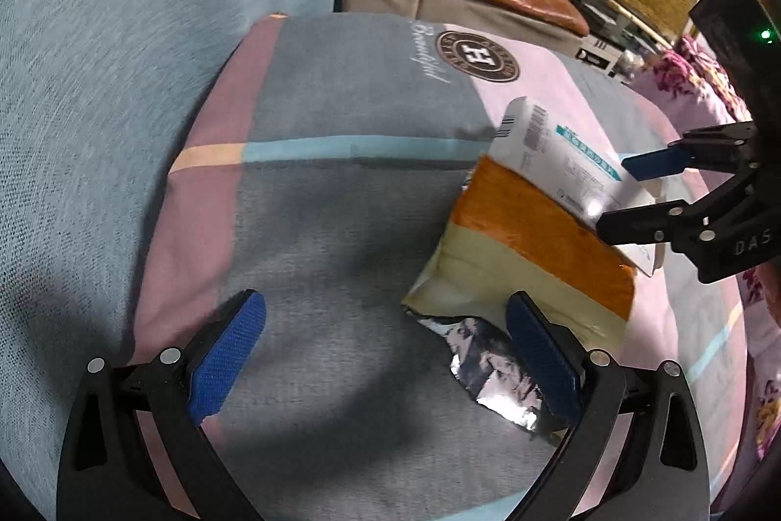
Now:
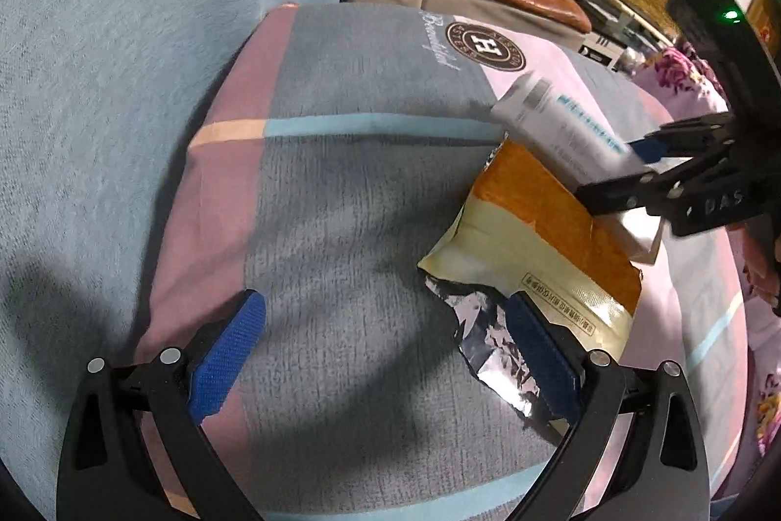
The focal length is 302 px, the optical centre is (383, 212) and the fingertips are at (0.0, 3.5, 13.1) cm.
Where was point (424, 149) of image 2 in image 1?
[405, 174]
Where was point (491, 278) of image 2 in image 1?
[478, 308]
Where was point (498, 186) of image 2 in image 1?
[477, 208]
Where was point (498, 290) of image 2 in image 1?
[486, 320]
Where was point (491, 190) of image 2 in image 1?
[471, 214]
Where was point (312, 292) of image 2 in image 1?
[289, 325]
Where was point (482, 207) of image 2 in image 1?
[462, 234]
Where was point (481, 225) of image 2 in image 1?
[463, 254]
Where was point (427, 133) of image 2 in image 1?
[409, 156]
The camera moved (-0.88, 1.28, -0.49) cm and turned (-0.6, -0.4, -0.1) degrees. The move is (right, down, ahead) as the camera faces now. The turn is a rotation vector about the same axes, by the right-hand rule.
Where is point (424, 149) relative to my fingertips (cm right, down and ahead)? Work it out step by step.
Same point in image 1: (405, 174)
Lens distortion: small
With the camera's turn undone = (405, 174) rotated by (0.6, 0.4, 0.1) degrees = (407, 171)
Disparity in y = 171 - 149 = 22 px
Pixels from centre = 171 - 212 = -41 px
Depth = (focal length * move down - pixels from centre * move ahead) / disparity = (302 * 1.28 - (-41) * (-0.49)) / 22 = (386.56 - 20.09) / 22 = 366.47 / 22 = 16.7 cm
Right of the camera = (x - centre x) * depth / focal length = (424 - 383) * 16.7 / 302 = 2.3 cm
Down from the camera = (y - centre y) * depth / focal length = (149 - 212) * 16.7 / 302 = -3.5 cm
Offset = (right, down, depth) - fingertips = (2.3, -3.5, 16.7) - (0.0, 3.5, 13.1) = (2.3, -7.0, 3.6) cm
Between the fingers? no
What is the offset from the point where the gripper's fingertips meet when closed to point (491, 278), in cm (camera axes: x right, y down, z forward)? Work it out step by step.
Same point in image 1: (478, 308)
Lens distortion: too large to triangulate
Estimated depth ~ 11.8 cm
Right of the camera ~ 4.5 cm
Down from the camera ~ 2.7 cm
Offset = (right, down, depth) - fingertips = (4.5, 2.7, 11.8) - (0.0, 3.5, 13.1) = (4.5, -0.8, -1.3) cm
Between the fingers? maybe
